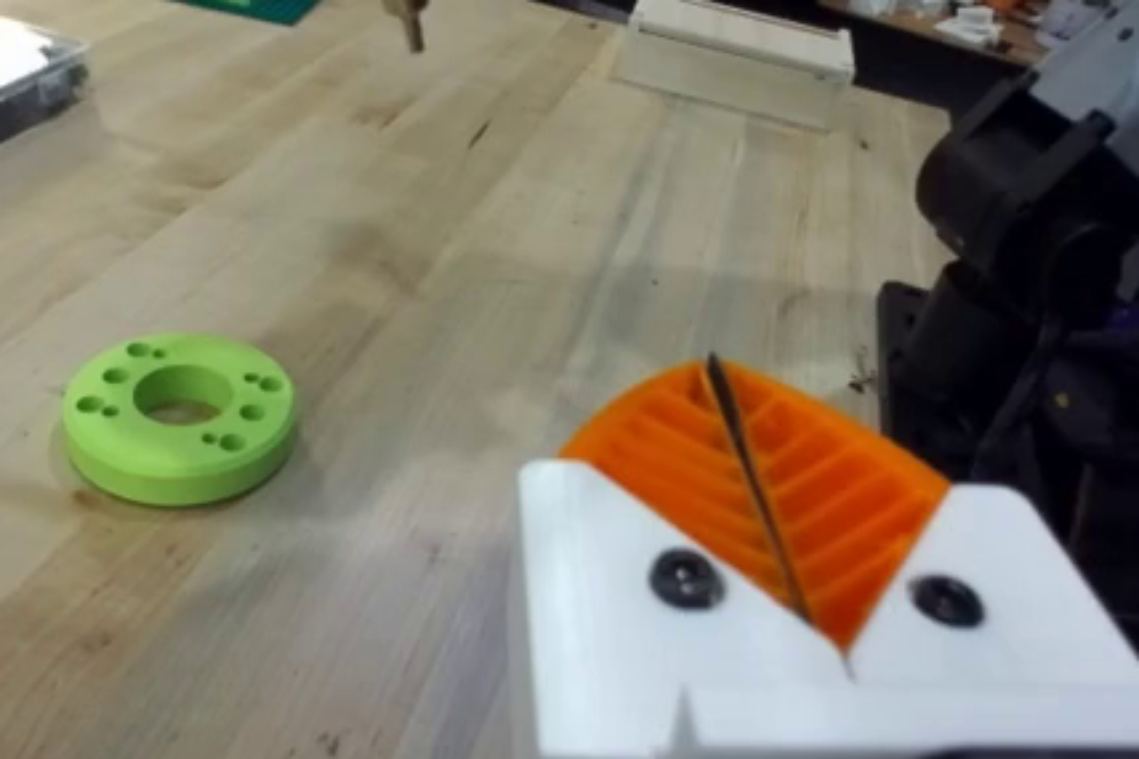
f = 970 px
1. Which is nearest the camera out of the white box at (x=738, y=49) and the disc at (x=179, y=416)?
disc
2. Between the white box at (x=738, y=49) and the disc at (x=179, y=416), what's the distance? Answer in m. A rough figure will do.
0.61
